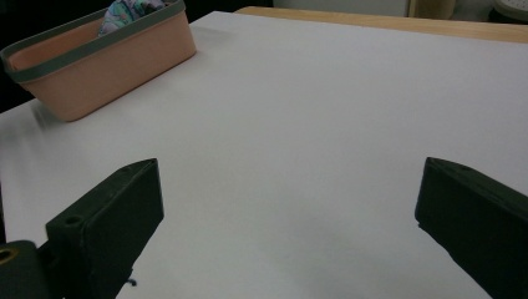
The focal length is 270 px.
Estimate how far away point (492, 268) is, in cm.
6.2
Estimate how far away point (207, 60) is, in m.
0.45
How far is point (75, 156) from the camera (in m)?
0.32
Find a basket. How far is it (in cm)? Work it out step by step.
Pixel: (106, 61)
Opposite edges: (25, 88), (188, 27)
Span in the image = sqrt((188 - 25)^2 + (88 - 27)^2) = 174 px
Physical span: about 24.1 cm
Depth = focal length * physical span / span in the image = 270 * 24.1 / 174 = 37.4 cm
